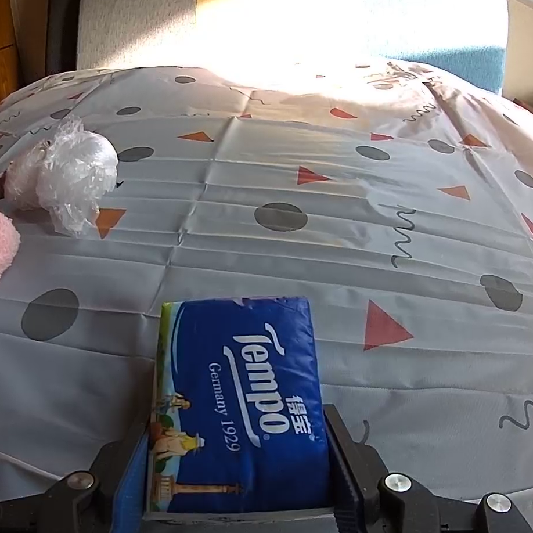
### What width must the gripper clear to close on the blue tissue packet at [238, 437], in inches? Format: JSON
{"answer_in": 2}

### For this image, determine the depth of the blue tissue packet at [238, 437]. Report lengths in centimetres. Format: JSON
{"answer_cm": 10}

